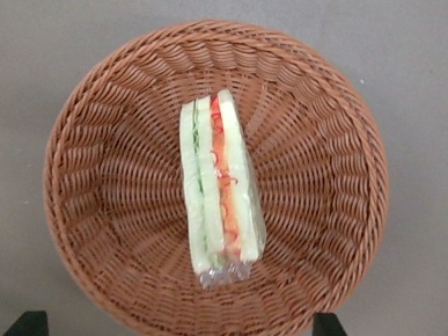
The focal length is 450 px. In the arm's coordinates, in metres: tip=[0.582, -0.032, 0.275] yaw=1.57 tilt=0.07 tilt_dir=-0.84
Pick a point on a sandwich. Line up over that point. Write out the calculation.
Sandwich: at (221, 191)
Where the gripper would land: (211, 198)
Offset right in the picture ≈ 0.008 m
Offset up in the picture ≈ 0.004 m
Picture right, in the arm's axes = (cos(yaw), sin(yaw)) = (cos(1.57), sin(1.57)) = (0.001, 1.000)
Picture up, in the arm's axes = (-sin(yaw), cos(yaw)) = (-1.000, 0.001)
Move = offset right × picture right + offset up × picture up = 0.008 × (0.001, 1.000) + 0.004 × (-1.000, 0.001) = (-0.004, 0.008) m
New position = tip + move = (0.582, -0.032) + (-0.004, 0.008) = (0.578, -0.024) m
Distance to move = √((-0.004)² + 0.008²) = 0.009 m
Lined up to begin with (within 0.02 m)? 0.009 < 0.02, so yes
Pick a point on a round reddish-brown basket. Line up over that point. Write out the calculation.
Round reddish-brown basket: at (98, 240)
Where the gripper would land: (211, 198)
Offset right in the picture ≈ -0.112 m
Offset up in the picture ≈ -0.063 m
Picture right, in the arm's axes = (cos(yaw), sin(yaw)) = (cos(1.57), sin(1.57)) = (0.001, 1.000)
Picture up, in the arm's axes = (-sin(yaw), cos(yaw)) = (-1.000, 0.001)
Move = offset right × picture right + offset up × picture up = -0.112 × (0.001, 1.000) + (-0.063) × (-1.000, 0.001) = (0.063, -0.112) m
New position = tip + move = (0.582, -0.032) + (0.063, -0.112) = (0.645, -0.144) m
Distance to move = √(0.063² + (-0.112)²) = 0.129 m
Lined up to begin with (within 0.02 m)? 0.129 ≥ 0.02, so no
